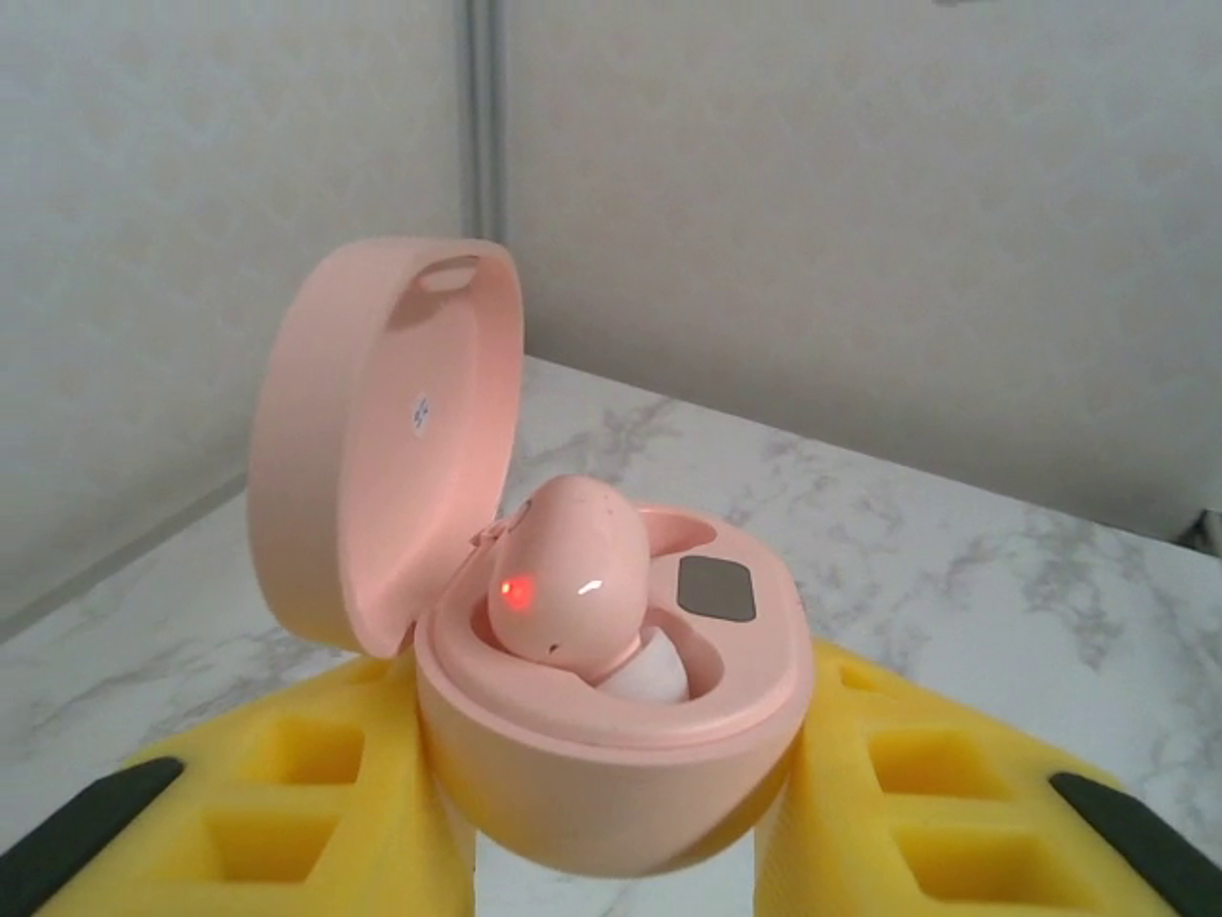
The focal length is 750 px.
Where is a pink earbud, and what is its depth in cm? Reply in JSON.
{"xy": [569, 568], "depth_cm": 6.6}
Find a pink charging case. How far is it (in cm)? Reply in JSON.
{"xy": [388, 402], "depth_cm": 7.7}
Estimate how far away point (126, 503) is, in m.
0.536
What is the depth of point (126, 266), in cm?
48.0
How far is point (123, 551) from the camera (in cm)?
52.1
